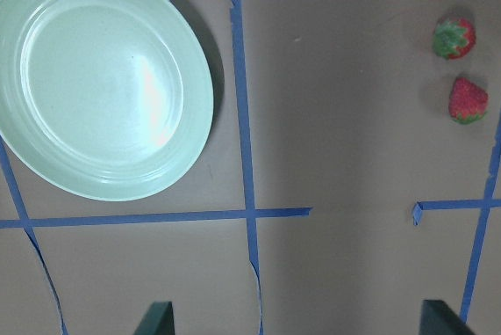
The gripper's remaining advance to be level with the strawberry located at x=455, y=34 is 0.19 meters.
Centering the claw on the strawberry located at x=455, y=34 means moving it 0.13 meters to the right and 0.14 meters up.
